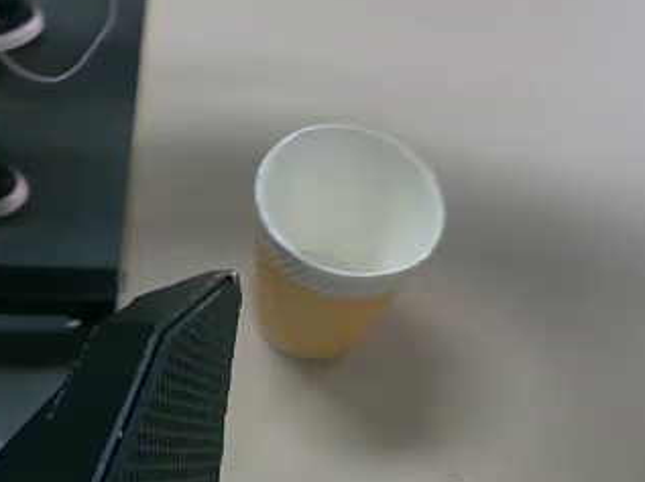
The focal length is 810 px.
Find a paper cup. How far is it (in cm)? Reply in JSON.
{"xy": [346, 200], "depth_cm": 34.6}
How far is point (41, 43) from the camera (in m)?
1.365
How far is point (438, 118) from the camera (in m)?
0.461
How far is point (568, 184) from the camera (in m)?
0.460
